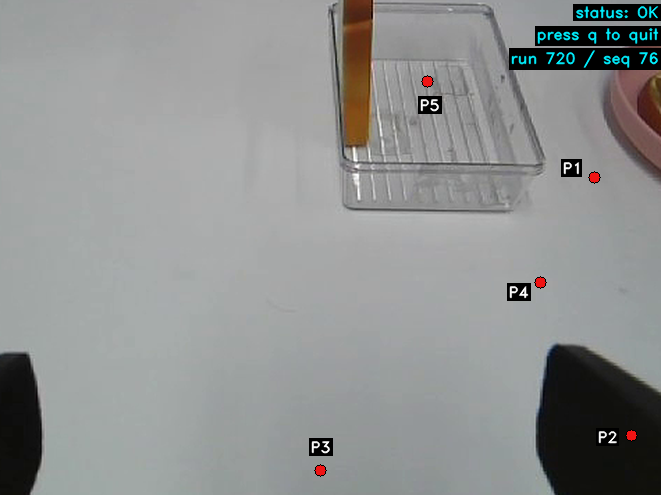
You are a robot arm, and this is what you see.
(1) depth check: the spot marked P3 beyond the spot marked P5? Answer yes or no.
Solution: no
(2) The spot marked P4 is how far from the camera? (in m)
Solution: The depth is 0.454 m.
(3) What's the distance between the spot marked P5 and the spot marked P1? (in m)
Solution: That's roughly 0.154 m.
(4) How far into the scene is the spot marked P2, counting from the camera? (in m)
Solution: Around 0.098 m.
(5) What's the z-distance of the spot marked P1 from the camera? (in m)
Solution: The camera is 0.520 m from the spot marked P1.
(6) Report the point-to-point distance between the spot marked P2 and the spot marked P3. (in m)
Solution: They're about 0.284 m apart.
